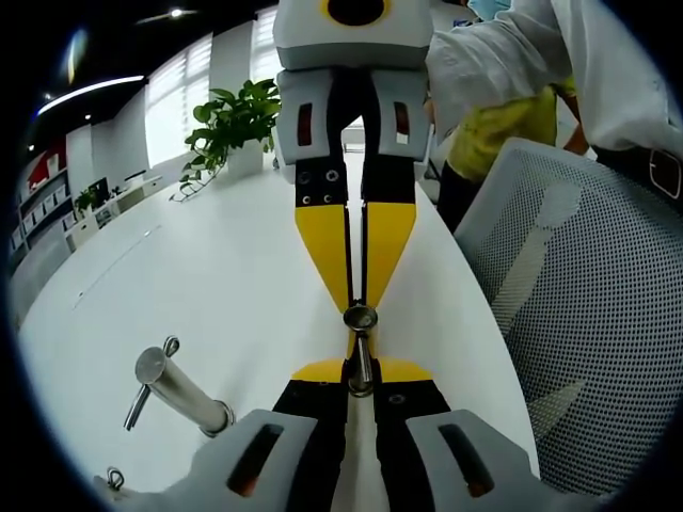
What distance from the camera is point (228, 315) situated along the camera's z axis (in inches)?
6.38

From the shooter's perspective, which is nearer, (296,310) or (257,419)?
(257,419)

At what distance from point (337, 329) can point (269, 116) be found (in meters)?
0.75

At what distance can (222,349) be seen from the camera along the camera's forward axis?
133mm

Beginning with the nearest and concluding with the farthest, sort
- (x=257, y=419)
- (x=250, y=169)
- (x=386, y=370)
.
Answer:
1. (x=257, y=419)
2. (x=386, y=370)
3. (x=250, y=169)

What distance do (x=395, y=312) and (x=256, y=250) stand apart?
0.18 m

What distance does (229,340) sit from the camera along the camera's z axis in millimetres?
140

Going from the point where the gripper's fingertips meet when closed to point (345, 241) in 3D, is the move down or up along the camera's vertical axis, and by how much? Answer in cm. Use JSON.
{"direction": "up", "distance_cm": 6.6}

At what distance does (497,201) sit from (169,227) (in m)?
0.56

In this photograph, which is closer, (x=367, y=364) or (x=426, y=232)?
(x=367, y=364)

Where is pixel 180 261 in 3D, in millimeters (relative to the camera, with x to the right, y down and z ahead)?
(-234, 3, 230)

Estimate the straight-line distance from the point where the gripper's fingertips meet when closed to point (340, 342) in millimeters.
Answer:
33

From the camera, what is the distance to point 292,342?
144 millimetres

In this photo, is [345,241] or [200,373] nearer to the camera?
[345,241]

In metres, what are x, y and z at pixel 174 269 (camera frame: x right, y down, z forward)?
(-0.234, 0.013, 0.216)

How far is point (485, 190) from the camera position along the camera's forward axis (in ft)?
0.80

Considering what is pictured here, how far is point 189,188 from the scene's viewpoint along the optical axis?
0.59m

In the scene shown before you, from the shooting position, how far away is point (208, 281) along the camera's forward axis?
0.655ft

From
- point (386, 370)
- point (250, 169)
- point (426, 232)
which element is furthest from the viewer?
point (250, 169)

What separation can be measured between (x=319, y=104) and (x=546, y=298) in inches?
8.83

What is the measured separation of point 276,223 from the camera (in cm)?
31.4

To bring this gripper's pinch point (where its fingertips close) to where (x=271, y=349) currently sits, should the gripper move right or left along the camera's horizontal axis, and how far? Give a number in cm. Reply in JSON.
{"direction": "left", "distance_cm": 6.3}

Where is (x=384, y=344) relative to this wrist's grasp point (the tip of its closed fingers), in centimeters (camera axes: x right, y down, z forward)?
(1.5, -0.1, 2.8)

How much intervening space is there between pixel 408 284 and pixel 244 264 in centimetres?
17.3

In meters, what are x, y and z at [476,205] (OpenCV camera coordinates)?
(0.153, -0.070, 0.256)

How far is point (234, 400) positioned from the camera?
102 mm

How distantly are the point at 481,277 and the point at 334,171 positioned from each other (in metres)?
0.21
